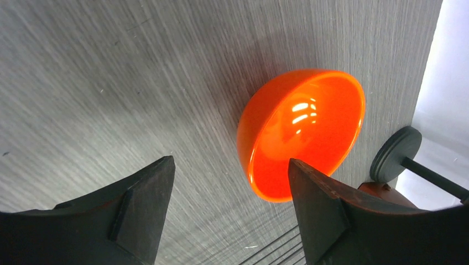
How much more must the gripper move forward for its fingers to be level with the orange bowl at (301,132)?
5.9 centimetres along the approach axis.

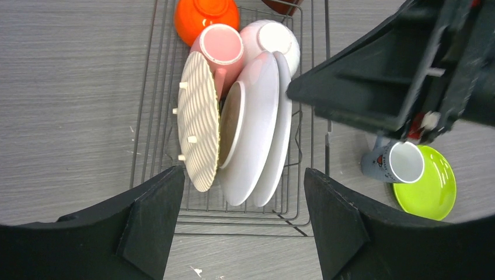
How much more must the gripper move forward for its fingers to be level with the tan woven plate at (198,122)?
11.1 centimetres along the approach axis.

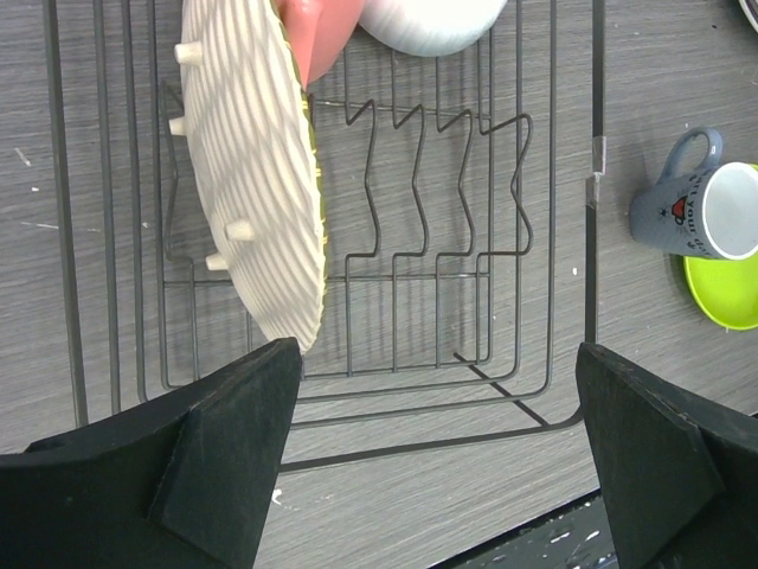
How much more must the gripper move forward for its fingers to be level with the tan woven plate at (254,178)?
6.3 centimetres along the approach axis.

